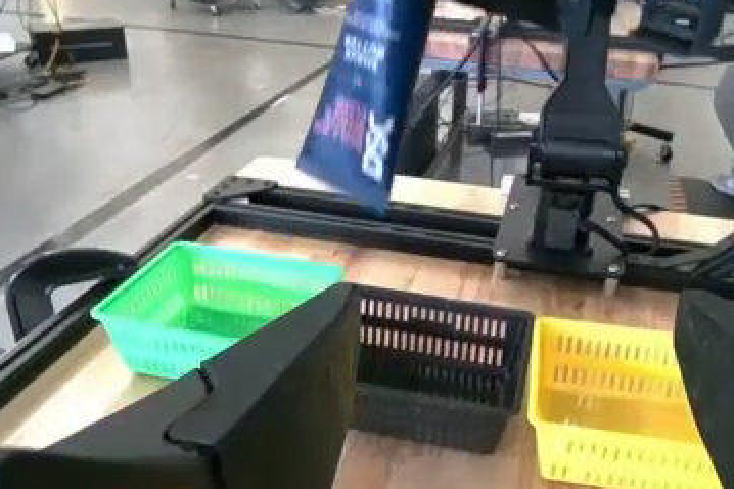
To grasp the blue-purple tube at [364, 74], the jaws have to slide left.
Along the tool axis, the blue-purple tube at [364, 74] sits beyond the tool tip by 15.0 centimeters.
